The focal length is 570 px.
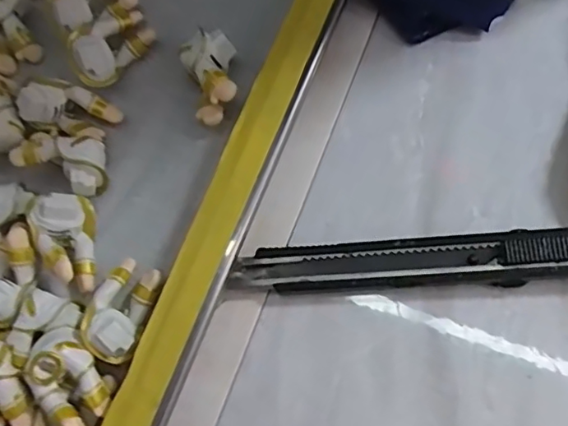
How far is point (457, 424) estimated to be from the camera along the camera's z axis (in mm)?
164

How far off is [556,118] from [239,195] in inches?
4.35

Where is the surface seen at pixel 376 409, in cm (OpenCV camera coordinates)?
(2.9, 6.1, 17.1)

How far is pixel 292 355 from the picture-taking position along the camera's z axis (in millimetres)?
180

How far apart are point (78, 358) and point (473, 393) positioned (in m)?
0.12

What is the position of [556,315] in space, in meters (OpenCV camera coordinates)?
(0.085, 0.032, 0.169)

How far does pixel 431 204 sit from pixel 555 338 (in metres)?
0.06

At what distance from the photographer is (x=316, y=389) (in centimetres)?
17.6

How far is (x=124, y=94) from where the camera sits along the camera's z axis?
0.21 m

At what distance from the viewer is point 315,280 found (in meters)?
0.18

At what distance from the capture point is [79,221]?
0.19 m

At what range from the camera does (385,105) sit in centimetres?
20.1

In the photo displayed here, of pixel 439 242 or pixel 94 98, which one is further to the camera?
pixel 94 98

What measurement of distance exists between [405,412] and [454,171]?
0.264 feet

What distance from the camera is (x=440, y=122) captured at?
19.6cm

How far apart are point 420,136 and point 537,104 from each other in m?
0.04

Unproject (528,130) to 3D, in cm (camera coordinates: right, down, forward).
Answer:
(8.3, -2.8, 18.8)

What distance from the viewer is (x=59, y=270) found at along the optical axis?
18.0cm

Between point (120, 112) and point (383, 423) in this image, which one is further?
point (120, 112)

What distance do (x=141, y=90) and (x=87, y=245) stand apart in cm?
6.0
